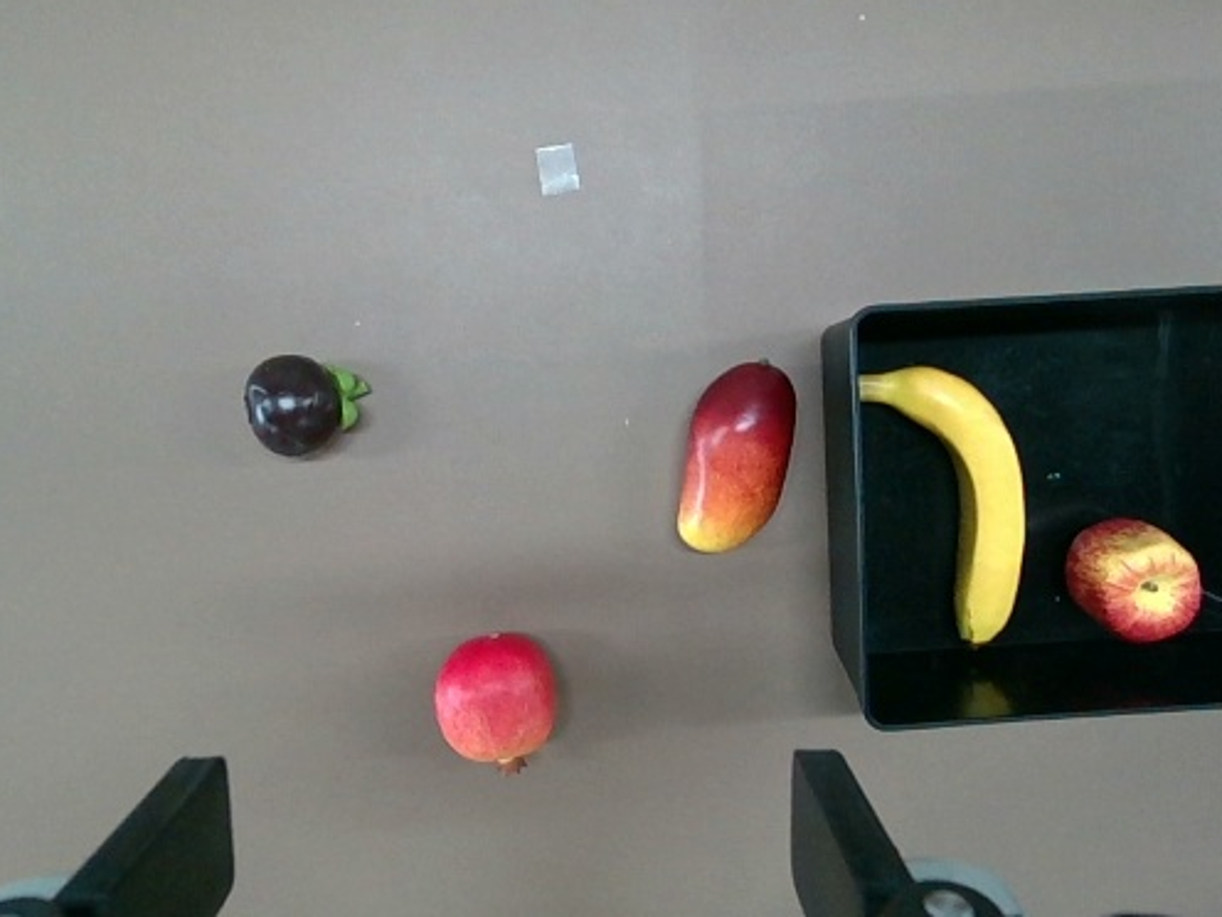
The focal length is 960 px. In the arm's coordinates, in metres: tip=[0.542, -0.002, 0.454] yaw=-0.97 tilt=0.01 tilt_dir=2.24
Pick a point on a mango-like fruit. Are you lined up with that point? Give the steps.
Mango-like fruit: pixel (742, 427)
Where the gripper would land: (568, 448)
Error right in the image ≈ 0.106 m
Error up in the image ≈ 0.016 m
Image right, in the arm's axes = (cos(yaw), sin(yaw)) = (cos(-0.97), sin(-0.97)) = (0.565, -0.825)
Image up, in the arm's axes = (-sin(yaw), cos(yaw)) = (0.825, 0.565)
Move = error right × image right + error up × image up = 0.106 × (0.565, -0.825) + 0.016 × (0.825, 0.565) = (0.073, -0.078) m
Goal = tip + move = (0.542, -0.002) + (0.073, -0.078) = (0.615, -0.080) m
Distance to move = √(0.073² + (-0.078)²) = 0.107 m
Lined up (within 0.02 m)? 0.107 ≥ 0.02, so no
